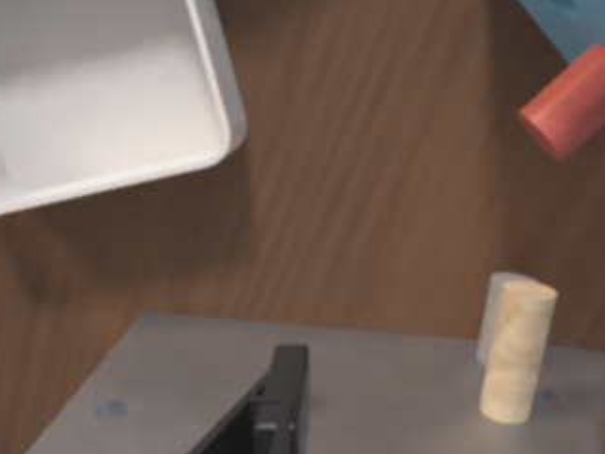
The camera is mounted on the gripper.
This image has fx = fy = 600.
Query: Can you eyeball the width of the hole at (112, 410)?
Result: 0.011 meters
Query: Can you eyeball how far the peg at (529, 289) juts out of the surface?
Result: 0.045 meters
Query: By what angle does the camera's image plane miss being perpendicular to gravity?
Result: 15 degrees
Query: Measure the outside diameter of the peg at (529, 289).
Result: 0.017 meters
